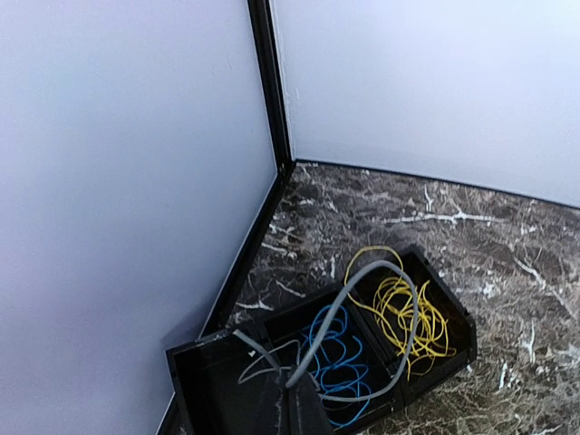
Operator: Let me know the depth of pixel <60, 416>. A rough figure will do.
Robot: 22 centimeters
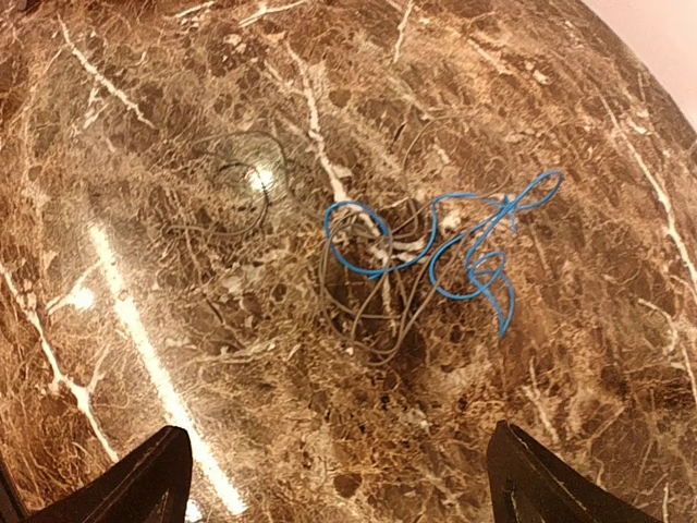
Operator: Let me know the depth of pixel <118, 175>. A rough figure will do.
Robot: 23 centimeters
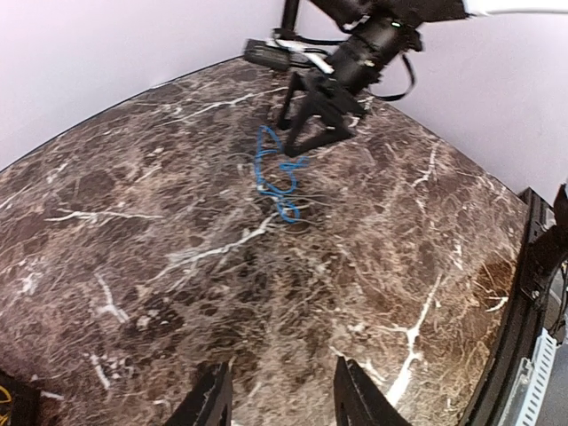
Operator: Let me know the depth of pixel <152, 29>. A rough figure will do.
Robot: 47 centimeters
